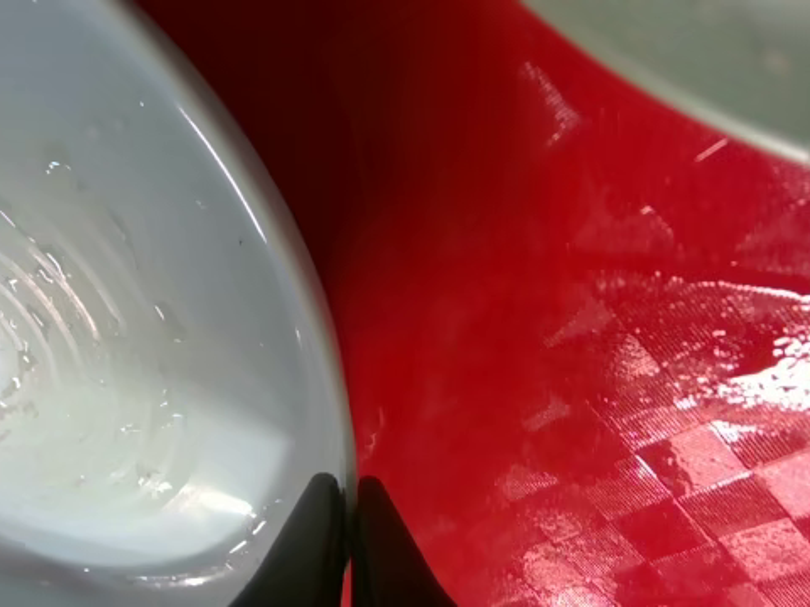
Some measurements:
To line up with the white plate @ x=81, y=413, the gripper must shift left.
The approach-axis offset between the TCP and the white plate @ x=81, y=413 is 0.028 m.
